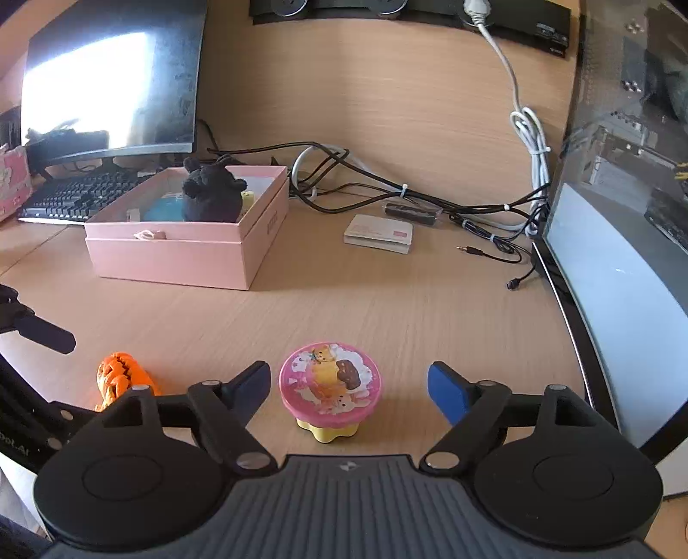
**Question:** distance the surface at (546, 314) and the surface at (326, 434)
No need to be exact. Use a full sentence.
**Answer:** The 3D distance between the surface at (546, 314) and the surface at (326, 434) comes to 263 mm.

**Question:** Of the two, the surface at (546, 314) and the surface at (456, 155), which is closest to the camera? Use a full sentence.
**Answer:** Between the surface at (546, 314) and the surface at (456, 155), the lens is nearest to the surface at (546, 314).

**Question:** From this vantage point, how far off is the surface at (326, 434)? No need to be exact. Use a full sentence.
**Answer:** As far as I can tell, the surface at (326, 434) is 169 mm from the camera.

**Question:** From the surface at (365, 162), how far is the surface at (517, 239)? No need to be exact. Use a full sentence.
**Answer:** The distance separating the surface at (365, 162) and the surface at (517, 239) is roughly 263 mm.

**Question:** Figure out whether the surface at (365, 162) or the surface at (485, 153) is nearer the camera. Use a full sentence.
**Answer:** When the surface at (485, 153) and the surface at (365, 162) are compared by distance to the camera, the closer is the surface at (485, 153).

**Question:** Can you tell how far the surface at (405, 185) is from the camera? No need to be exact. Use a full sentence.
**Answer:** In this image, the depth of the surface at (405, 185) is roughly 451 mm.

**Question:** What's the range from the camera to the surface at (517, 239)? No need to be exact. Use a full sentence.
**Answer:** The camera is separated from the surface at (517, 239) by 427 mm.

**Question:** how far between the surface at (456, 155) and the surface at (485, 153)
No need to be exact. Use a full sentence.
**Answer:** The distance from the surface at (456, 155) to the surface at (485, 153) is 45 mm.

